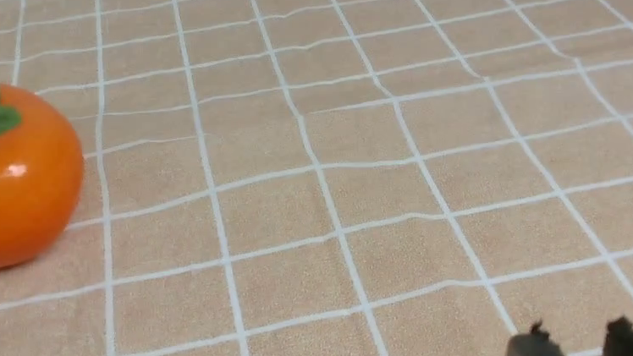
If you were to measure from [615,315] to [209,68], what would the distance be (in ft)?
0.801

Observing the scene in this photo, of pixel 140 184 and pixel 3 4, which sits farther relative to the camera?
pixel 3 4

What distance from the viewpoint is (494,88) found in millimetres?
384

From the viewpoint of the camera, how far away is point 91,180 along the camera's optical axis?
13.81 inches

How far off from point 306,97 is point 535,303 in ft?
0.534

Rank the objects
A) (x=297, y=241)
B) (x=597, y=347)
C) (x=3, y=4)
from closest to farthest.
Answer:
1. (x=597, y=347)
2. (x=297, y=241)
3. (x=3, y=4)

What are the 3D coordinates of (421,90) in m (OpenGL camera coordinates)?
(0.052, 0.043, -0.388)

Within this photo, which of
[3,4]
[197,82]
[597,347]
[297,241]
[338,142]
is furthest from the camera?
[3,4]

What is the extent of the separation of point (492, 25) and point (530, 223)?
0.157m

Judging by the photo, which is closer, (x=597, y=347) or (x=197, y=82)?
(x=597, y=347)

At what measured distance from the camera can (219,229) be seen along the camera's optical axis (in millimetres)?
321

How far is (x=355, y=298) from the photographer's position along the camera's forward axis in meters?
0.288

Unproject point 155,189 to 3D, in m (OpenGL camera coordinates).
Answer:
(-0.073, -0.005, -0.343)

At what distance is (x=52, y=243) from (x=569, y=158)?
0.223 meters

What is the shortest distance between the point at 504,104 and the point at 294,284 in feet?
0.481

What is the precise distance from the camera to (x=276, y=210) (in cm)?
32.8

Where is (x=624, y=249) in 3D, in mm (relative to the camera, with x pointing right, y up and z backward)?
(116, -27, -298)

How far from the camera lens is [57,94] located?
1.353 ft

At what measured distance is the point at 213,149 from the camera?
1.181 feet

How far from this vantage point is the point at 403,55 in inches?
16.37

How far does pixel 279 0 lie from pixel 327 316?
252mm

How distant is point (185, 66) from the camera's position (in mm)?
424

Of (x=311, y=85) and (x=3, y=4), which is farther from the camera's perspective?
(x=3, y=4)
